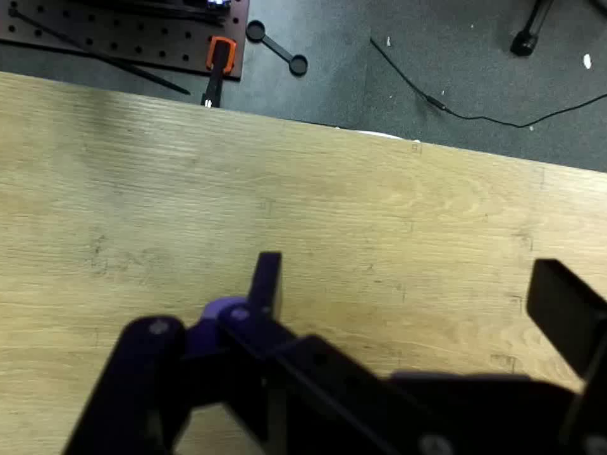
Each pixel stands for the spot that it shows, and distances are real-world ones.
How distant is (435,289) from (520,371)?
0.410 feet

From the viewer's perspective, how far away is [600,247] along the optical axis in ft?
1.532

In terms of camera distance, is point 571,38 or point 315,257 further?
point 571,38

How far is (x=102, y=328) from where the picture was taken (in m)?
0.380

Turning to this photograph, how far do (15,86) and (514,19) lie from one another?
1.402 meters

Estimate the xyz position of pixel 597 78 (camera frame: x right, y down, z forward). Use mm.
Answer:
(911, -463, 1427)

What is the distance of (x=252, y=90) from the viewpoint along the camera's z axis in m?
1.150

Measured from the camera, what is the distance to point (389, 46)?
129.0cm

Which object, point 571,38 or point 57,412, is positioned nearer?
point 57,412

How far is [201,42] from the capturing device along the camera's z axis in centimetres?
102.8

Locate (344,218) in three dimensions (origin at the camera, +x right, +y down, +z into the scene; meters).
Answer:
(0.037, -0.008, 0.416)

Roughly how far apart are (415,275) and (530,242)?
4.89 inches

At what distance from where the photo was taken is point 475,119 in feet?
4.441

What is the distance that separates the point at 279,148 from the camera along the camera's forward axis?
0.404 m

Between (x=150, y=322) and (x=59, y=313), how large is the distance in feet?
1.023

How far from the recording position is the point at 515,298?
45.1 cm

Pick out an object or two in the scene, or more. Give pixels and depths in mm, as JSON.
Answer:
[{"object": "plate", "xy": [189, 44], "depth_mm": 1022}]
